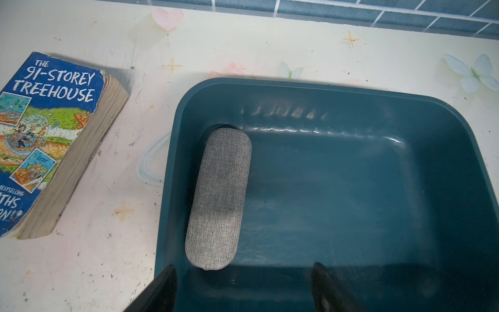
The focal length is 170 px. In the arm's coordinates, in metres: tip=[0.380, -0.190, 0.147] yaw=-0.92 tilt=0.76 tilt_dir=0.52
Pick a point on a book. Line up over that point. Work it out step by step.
Book: at (63, 101)
Where the gripper would land: (233, 242)
Gap right in the image ≈ -0.215 m
Gap up in the image ≈ 0.159 m
Image right, in the arm's axes = (cos(yaw), sin(yaw)) = (cos(-0.92), sin(-0.92)) = (0.606, -0.796)
Image up, in the arm's axes = (-sin(yaw), cos(yaw)) = (0.796, 0.606)
Move = gap right · image right + gap up · image up = -0.215 · (0.606, -0.796) + 0.159 · (0.796, 0.606) = (-0.004, 0.267) m
Goal = tip + move = (0.380, -0.190) + (-0.004, 0.267) = (0.376, 0.077) m
Distance to move = √((-0.004)² + 0.267²) = 0.267 m
Already lined up (within 0.02 m)? 0.267 ≥ 0.02, so no
